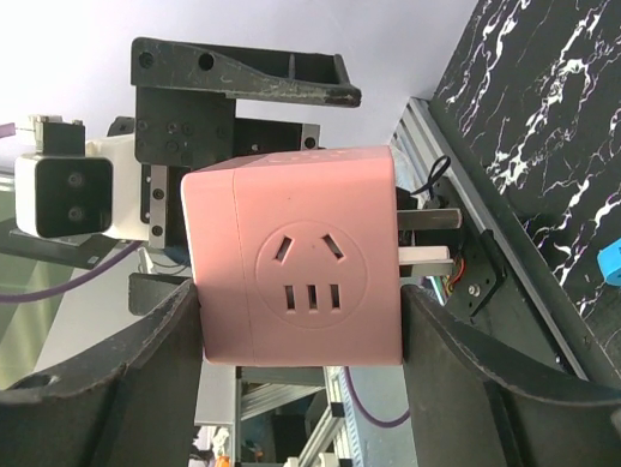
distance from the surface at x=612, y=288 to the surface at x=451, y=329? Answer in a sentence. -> That's roughly 35.7 cm.
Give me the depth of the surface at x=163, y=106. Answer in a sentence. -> It's roughly 23.6 cm from the lens.
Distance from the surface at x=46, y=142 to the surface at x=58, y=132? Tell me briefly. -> approx 0.8 cm
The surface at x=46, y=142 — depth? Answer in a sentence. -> It's roughly 23.4 cm from the lens.
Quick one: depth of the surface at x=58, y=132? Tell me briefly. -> Maybe 23.9 cm.
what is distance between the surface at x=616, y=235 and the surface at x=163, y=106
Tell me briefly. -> Around 36.5 cm.
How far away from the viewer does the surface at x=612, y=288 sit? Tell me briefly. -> About 38.2 cm from the camera.
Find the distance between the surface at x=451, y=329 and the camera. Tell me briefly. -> Approximately 9.9 cm.
